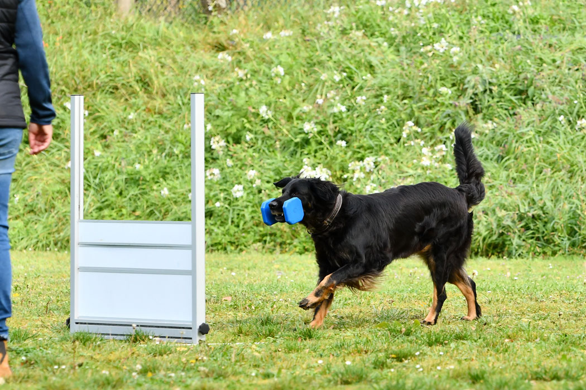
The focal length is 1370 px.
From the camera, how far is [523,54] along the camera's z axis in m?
19.2

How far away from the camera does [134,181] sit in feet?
62.0

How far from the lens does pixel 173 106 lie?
68.2ft

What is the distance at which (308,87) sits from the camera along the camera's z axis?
20.2 m

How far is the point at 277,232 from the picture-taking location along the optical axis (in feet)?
57.3

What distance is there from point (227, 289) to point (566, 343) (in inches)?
195

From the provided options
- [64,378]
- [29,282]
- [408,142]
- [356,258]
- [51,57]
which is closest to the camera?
[64,378]

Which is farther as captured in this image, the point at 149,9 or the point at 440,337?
the point at 149,9

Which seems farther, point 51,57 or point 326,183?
point 51,57

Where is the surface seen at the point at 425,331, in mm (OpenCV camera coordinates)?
(827, 852, 8555)

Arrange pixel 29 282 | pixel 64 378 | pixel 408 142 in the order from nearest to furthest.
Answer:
pixel 64 378
pixel 29 282
pixel 408 142

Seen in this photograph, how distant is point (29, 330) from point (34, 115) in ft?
8.25

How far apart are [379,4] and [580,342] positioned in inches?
594

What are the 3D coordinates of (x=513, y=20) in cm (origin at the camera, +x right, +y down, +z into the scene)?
(333, -264, 2069)

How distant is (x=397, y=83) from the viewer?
769 inches

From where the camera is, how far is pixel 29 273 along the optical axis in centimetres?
1399

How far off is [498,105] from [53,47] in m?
8.37

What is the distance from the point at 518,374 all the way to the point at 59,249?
12.8 meters

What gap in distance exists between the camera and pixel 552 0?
21500mm

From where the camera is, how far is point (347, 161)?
18.0 meters

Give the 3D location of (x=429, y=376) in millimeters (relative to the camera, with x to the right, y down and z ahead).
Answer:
(599, 800, 6020)

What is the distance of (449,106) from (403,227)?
364 inches

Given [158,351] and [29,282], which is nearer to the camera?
[158,351]
